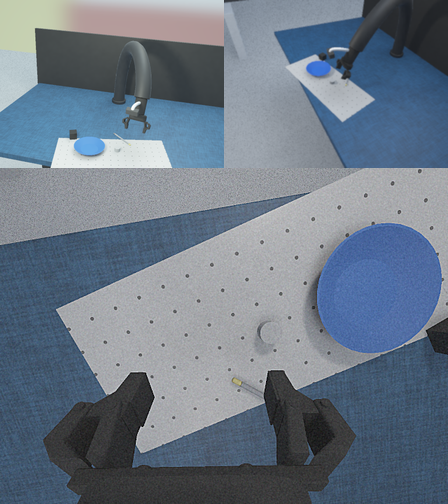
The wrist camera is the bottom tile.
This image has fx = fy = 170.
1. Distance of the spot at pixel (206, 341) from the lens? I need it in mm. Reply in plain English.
223 millimeters, roughly.
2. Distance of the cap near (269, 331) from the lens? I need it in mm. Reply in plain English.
205 millimeters, roughly.
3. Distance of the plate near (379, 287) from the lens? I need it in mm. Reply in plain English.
214 millimeters, roughly.
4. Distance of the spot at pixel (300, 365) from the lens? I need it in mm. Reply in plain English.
232 millimeters, roughly.
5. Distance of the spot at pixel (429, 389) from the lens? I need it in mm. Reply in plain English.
243 millimeters, roughly.
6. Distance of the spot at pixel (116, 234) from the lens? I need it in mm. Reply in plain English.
201 millimeters, roughly.
